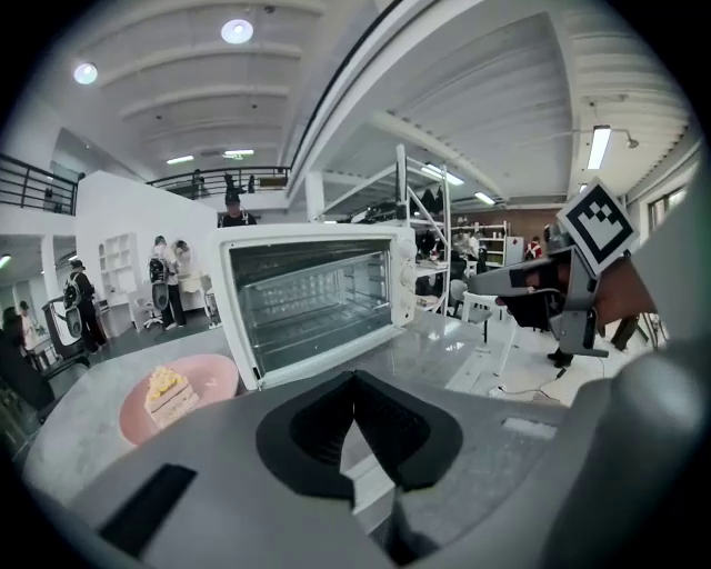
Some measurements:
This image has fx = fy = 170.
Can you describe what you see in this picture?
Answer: A fisheye view past a black gripper shows a table with household items on it, in a large white workshop-like room where several people are standing in the background.
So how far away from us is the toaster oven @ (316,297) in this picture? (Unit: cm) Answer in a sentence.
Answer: It's 53 cm away.
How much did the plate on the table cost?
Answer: I can't tell the plate's price from a photo.
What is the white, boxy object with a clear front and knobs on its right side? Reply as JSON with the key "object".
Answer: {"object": "toaster oven"}
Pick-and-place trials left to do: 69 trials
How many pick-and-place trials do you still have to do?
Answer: I have 69 trials left to do.
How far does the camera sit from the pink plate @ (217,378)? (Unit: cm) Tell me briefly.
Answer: Somewhere near 25 cm.
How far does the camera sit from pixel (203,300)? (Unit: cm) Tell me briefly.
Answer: Roughly 249 cm.
